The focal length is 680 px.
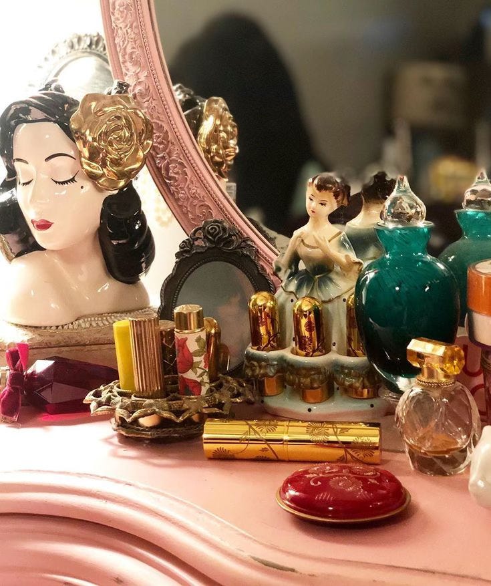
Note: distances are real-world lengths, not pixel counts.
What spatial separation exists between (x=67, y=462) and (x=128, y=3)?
60 centimetres

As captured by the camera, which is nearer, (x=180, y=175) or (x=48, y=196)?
(x=48, y=196)

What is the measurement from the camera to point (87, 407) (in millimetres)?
750

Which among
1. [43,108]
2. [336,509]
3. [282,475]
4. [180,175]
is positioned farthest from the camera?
[180,175]

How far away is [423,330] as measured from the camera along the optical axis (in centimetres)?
59

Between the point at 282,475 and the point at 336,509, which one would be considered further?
the point at 282,475

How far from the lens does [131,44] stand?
0.90m

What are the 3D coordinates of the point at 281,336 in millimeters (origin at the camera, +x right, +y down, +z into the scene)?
(37, 44, 686)

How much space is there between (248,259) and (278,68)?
0.90 feet

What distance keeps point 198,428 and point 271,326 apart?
0.12 m

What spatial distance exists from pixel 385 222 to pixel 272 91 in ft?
1.04

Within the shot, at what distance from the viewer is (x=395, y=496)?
492 millimetres

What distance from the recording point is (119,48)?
91 centimetres

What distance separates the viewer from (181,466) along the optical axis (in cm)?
60

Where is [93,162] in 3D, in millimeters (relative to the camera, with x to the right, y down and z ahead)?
(-172, -148, 768)

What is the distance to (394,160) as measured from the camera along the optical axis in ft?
2.63

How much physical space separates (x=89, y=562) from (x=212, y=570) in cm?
15

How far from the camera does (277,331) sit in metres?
0.68

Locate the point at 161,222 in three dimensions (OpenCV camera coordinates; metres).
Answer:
(-0.12, -0.10, 0.96)

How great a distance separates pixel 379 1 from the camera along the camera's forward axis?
2.58 ft

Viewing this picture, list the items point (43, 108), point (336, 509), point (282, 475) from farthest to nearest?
point (43, 108), point (282, 475), point (336, 509)

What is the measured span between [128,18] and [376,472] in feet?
2.21

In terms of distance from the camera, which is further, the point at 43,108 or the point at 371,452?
the point at 43,108
